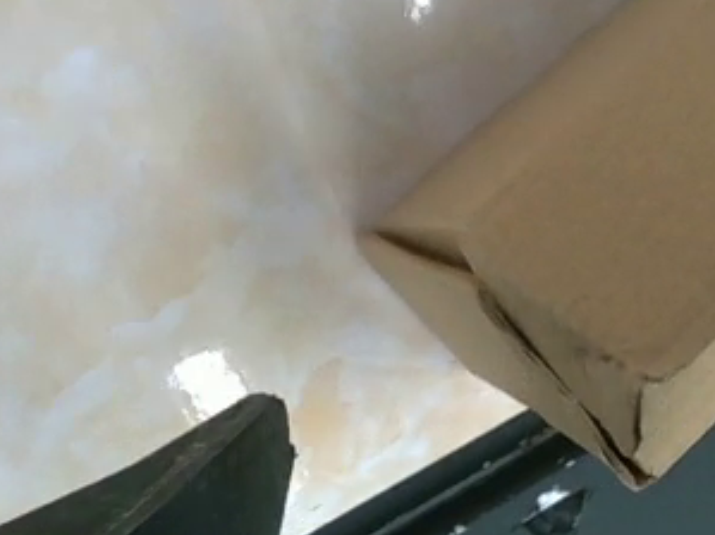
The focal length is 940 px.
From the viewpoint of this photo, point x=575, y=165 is 163 millimeters away.
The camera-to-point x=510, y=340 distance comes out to 171 millimeters.
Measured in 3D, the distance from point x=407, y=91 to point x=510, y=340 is 88 millimeters.
